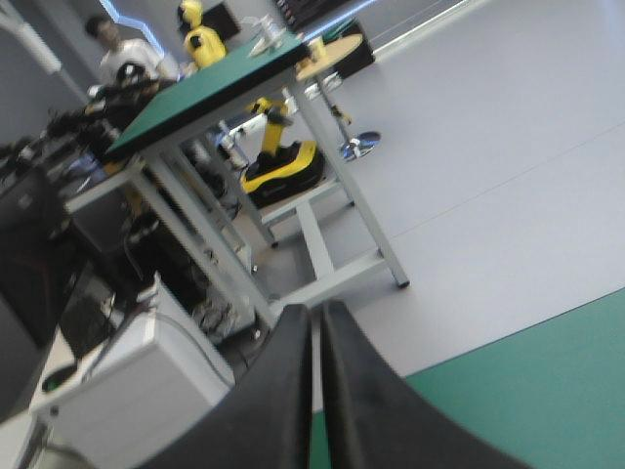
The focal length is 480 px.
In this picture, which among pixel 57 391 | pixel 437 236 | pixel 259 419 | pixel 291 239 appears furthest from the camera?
pixel 291 239

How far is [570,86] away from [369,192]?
959 mm

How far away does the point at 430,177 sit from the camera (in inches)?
78.96

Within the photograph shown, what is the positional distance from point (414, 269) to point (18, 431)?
4.046 ft

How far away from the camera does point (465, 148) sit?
2.08m

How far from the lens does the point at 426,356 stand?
1171mm

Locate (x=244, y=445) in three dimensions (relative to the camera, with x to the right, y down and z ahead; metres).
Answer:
(-0.008, 0.031, 0.063)

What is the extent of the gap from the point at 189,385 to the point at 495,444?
0.99 metres

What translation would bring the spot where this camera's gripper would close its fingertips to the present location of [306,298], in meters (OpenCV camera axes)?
(-0.010, 0.240, 1.370)

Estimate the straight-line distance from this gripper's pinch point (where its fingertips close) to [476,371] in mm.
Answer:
504

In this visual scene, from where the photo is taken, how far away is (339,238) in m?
2.00

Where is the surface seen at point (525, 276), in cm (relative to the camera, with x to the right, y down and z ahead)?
(55.7, 16.8, 125.0)

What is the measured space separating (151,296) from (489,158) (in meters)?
1.34

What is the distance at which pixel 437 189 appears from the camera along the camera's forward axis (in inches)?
74.86

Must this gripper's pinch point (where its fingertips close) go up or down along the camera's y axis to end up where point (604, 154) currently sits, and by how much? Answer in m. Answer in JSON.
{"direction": "up", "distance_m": 0.208}

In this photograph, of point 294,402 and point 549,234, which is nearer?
point 294,402

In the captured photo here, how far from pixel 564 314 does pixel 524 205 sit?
1.04m

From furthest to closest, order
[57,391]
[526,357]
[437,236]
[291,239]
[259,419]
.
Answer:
[291,239]
[437,236]
[57,391]
[526,357]
[259,419]

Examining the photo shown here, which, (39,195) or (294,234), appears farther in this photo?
(294,234)

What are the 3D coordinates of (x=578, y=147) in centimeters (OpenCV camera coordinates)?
(91.8, -21.6, 166.0)

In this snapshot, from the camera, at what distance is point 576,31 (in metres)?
2.54

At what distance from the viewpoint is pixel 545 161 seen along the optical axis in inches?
66.33

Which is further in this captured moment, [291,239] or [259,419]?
[291,239]

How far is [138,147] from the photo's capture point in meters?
1.16

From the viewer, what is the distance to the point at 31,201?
131.3 cm

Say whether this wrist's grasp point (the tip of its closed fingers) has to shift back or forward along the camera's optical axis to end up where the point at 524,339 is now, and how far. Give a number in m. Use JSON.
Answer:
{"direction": "forward", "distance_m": 0.444}

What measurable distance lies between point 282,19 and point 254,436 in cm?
598.2
